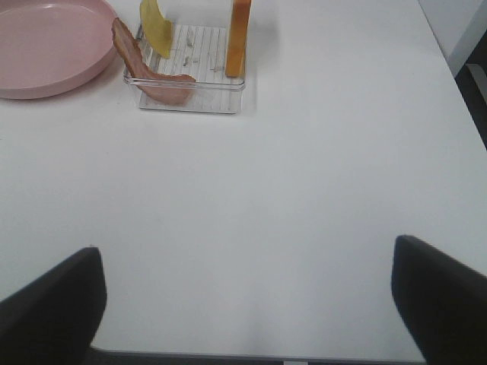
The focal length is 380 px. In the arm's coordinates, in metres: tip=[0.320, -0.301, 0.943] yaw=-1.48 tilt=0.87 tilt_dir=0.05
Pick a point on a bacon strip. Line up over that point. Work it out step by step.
Bacon strip: pixel (125, 45)
Where the gripper would land: (223, 336)
Offset right in the image ~ -0.112 m
Offset up in the image ~ 0.283 m
Image right, in the arm's axes = (cos(yaw), sin(yaw)) = (cos(-1.48), sin(-1.48)) = (0.091, -0.996)
Image up, in the arm's axes = (-sin(yaw), cos(yaw)) = (0.996, 0.091)
Move = offset right * image right + offset up * image up = -0.112 * (0.091, -0.996) + 0.283 * (0.996, 0.091) = (0.272, 0.137) m
New position = tip + move = (0.320, -0.301) + (0.272, 0.137) = (0.592, -0.164) m
Distance to move = sqrt(0.272**2 + 0.137**2) = 0.305 m
Lined up already (within 0.02 m)? 0.305 >= 0.02, so no
